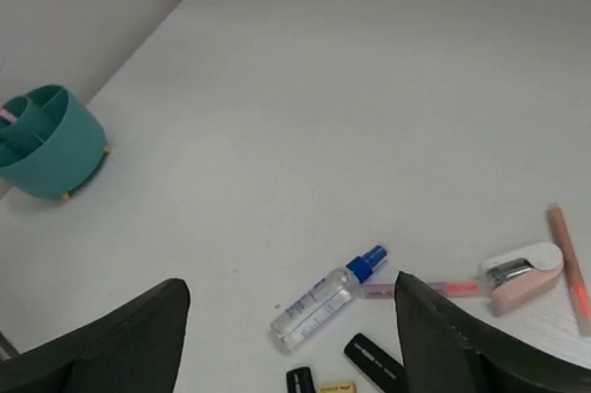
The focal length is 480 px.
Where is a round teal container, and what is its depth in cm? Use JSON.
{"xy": [45, 153], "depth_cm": 60.6}
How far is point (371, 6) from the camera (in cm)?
67.5
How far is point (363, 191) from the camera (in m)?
0.518
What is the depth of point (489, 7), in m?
0.596
